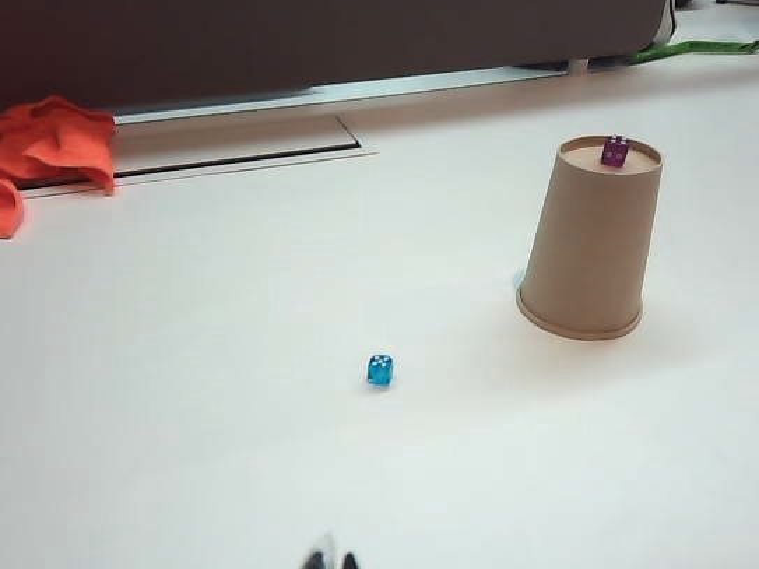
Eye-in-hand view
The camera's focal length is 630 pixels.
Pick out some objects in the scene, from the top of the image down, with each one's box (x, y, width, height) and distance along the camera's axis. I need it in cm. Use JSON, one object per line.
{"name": "brown paper cup", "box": [517, 136, 144, 204], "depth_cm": 34.7}
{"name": "purple dice", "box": [601, 136, 29, 32], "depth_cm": 32.3}
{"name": "blue dice", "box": [368, 355, 25, 31], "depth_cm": 32.1}

